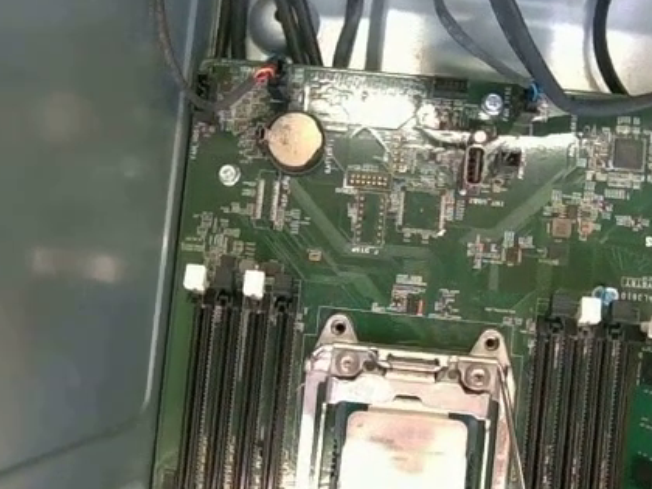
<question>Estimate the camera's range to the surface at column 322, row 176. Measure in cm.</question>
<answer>23.1</answer>
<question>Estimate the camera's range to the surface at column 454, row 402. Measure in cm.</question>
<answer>21.0</answer>
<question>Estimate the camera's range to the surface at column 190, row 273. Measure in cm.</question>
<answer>21.3</answer>
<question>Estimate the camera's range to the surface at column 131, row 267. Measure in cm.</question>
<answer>20.1</answer>
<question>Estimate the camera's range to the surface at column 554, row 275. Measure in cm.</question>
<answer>21.9</answer>
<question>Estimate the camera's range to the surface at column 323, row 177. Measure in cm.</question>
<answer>23.1</answer>
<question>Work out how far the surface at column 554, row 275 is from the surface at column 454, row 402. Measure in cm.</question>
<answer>5.9</answer>
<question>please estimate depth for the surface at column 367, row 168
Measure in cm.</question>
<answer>23.0</answer>
